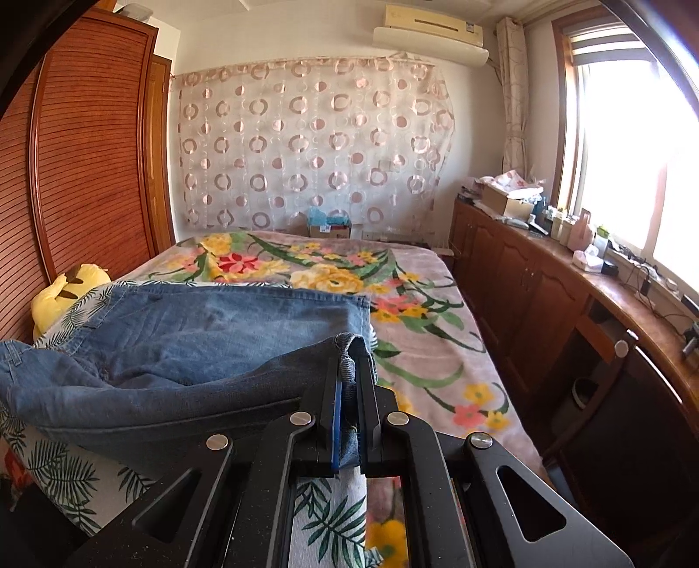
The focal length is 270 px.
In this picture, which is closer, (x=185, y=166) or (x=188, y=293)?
(x=188, y=293)

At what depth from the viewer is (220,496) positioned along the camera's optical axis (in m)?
0.048

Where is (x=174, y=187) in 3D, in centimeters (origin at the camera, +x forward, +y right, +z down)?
(186.1, -148.7, -96.2)

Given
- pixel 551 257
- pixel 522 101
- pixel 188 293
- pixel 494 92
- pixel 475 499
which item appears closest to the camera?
pixel 475 499

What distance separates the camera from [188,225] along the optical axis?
2.040 m

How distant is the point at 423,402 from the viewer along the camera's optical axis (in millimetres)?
559

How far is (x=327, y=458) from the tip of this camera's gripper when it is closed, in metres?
0.066

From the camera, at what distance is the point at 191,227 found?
2052 mm

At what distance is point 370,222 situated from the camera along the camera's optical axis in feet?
6.654

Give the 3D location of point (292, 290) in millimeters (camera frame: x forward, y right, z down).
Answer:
(447, -91, -15)

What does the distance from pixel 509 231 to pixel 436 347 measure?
3.138 feet

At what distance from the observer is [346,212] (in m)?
2.013

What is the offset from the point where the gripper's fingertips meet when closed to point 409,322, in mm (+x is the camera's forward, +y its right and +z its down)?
(714, 193, 37)

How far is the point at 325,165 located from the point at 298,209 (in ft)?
1.314

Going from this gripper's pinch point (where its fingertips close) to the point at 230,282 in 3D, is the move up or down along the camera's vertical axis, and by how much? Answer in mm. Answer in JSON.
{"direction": "up", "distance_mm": 105}

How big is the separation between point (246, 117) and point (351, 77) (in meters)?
0.827

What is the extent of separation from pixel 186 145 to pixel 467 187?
226.4cm

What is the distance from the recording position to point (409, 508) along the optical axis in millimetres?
48

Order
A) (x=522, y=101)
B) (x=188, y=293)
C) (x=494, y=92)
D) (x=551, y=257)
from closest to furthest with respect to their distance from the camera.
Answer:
1. (x=188, y=293)
2. (x=551, y=257)
3. (x=522, y=101)
4. (x=494, y=92)

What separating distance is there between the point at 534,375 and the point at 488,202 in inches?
43.21

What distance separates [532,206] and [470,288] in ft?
2.283

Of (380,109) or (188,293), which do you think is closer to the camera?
(188,293)

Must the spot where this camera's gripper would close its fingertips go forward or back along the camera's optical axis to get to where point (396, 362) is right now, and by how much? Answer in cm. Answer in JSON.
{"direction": "forward", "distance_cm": 55.1}

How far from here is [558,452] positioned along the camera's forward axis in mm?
691

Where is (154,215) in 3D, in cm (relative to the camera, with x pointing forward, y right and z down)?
(119.0, -107.4, -46.8)

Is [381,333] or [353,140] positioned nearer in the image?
[381,333]

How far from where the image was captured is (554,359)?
2.941ft
